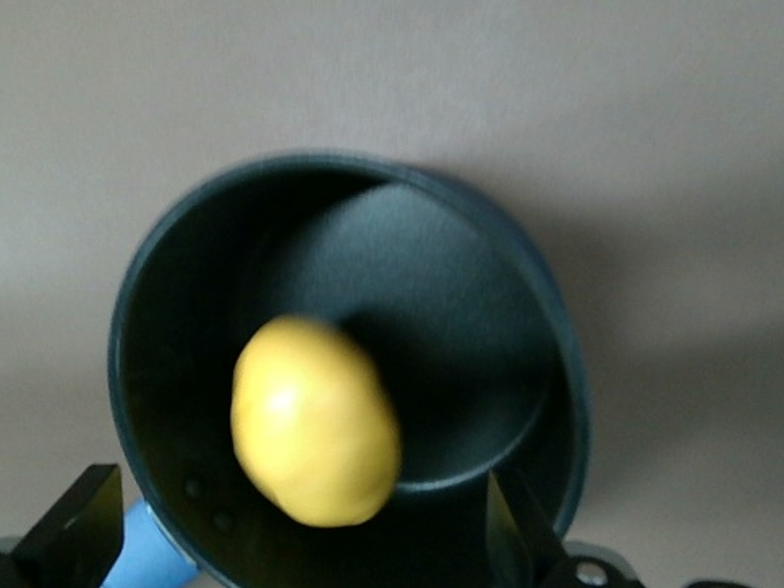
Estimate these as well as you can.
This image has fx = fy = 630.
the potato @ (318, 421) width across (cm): 7
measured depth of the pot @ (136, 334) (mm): 255
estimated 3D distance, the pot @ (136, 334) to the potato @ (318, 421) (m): 0.08
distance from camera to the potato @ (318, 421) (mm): 236
